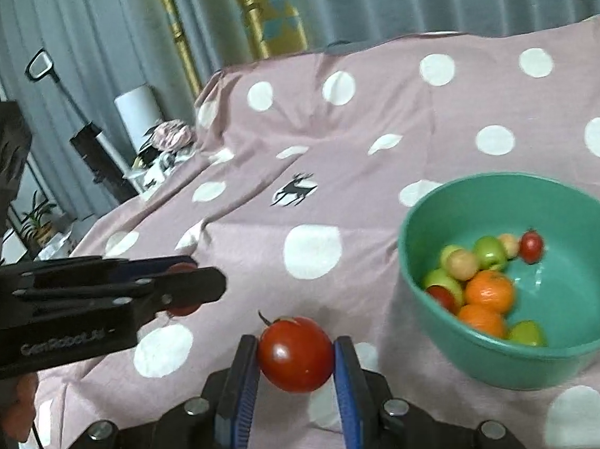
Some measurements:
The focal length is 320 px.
Q: Does the bright red tomato at pixel (x=296, y=361) have a width larger than 40 mm?
A: No.
Q: Against the green bowl at pixel (x=570, y=311), is the bright red tomato at pixel (x=296, y=361) nearer to or farther from the camera? Reply closer or farther.
A: closer
Q: From the camera's view, compared with the small red tomato at pixel (x=531, y=245), is the bright red tomato at pixel (x=296, y=361) right or left?
A: left
Q: To bring the bright red tomato at pixel (x=296, y=361) to the green bowl at pixel (x=570, y=311), is the motion to the right or to the left in the image?
A: right
Q: To bring the bright red tomato at pixel (x=296, y=361) over to the small red tomato at pixel (x=531, y=245), does the robot need to move it down or up in the image?
A: up
Q: The small red tomato at pixel (x=531, y=245) is staying where it is; to get the bright red tomato at pixel (x=296, y=361) there, must it go farther from the camera or closer to it?
A: farther
